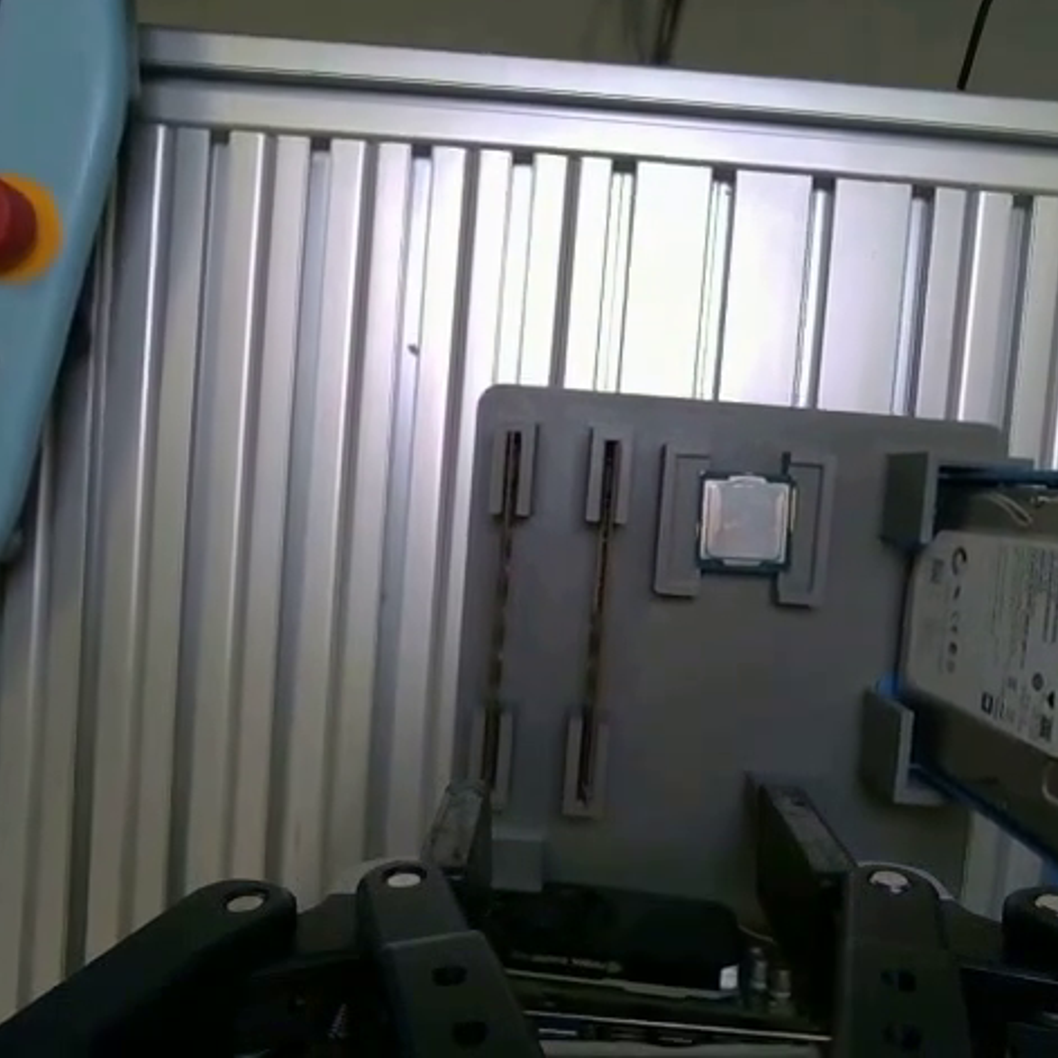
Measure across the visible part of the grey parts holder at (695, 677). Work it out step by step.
Physical size: about 16.7 cm
Edges: (462, 630), (890, 667)
Size in pixels = sqrt((890 - 462)^2 + (667 - 630)^2) = 430 px
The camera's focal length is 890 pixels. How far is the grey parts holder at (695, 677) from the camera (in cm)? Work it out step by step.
Depth = focal length * physical size / size in pixels = 890 * 16.7 / 430 = 34.6 cm
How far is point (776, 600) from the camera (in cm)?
34.4
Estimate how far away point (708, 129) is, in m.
0.341
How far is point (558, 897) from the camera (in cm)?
31.7
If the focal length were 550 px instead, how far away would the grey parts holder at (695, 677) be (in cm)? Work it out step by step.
Depth = focal length * physical size / size in pixels = 550 * 16.7 / 430 = 21.4 cm
